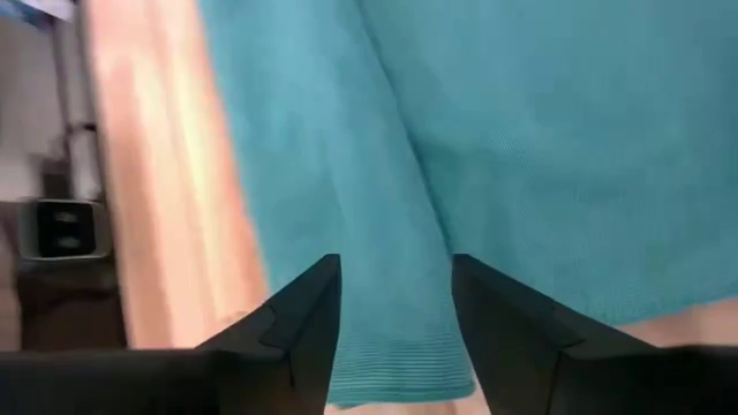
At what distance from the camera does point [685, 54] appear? 0.120 meters
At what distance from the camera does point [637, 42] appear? 0.127 meters
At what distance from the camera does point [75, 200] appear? 0.280 meters
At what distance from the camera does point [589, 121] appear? 0.132 meters
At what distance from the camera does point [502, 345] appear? 0.076 meters
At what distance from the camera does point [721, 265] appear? 0.110 meters
